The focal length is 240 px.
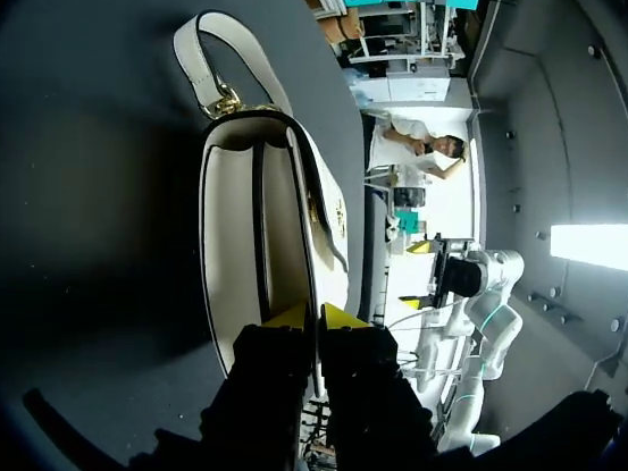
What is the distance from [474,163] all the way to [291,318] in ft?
17.858

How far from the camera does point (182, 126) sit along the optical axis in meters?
0.119

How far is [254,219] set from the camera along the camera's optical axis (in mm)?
112

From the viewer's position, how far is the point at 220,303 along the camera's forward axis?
11.5 cm

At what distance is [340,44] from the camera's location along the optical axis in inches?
113.35

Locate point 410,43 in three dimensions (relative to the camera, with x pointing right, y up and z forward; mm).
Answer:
(1422, 2774, 2464)

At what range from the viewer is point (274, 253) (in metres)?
0.112

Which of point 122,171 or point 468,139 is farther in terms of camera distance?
point 468,139

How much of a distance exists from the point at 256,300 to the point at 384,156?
1.833 m

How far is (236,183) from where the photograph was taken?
4.39 inches

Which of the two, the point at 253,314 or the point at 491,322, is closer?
the point at 253,314

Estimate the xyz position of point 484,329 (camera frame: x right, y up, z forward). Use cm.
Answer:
(42.5, -24.5, 45.9)

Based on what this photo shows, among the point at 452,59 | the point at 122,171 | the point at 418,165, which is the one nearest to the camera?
the point at 122,171

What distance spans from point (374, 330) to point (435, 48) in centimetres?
424.7

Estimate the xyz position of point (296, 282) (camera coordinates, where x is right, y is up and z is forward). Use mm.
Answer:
(-8, -22, 113)

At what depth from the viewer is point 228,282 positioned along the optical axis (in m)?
0.115

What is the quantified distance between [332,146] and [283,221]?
0.352 meters

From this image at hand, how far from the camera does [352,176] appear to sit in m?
0.605

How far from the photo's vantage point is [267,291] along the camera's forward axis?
0.373ft

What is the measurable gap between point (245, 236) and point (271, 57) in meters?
0.208

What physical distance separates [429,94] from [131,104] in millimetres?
5046

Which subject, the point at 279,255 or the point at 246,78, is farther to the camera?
the point at 246,78

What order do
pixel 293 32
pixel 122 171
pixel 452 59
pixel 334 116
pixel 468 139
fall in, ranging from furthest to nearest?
pixel 468 139
pixel 452 59
pixel 334 116
pixel 293 32
pixel 122 171
